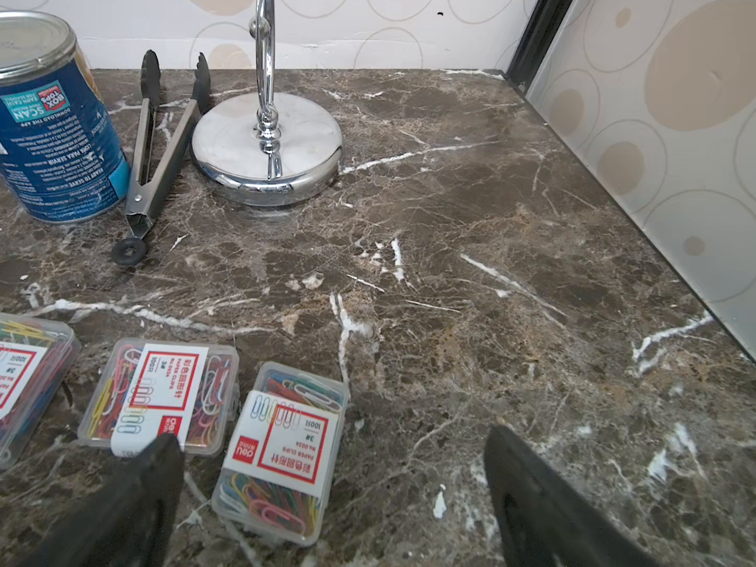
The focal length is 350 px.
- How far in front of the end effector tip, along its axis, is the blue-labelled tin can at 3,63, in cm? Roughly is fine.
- 16 centimetres
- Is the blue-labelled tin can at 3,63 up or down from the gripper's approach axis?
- Up
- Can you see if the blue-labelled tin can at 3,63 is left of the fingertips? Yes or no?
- Yes
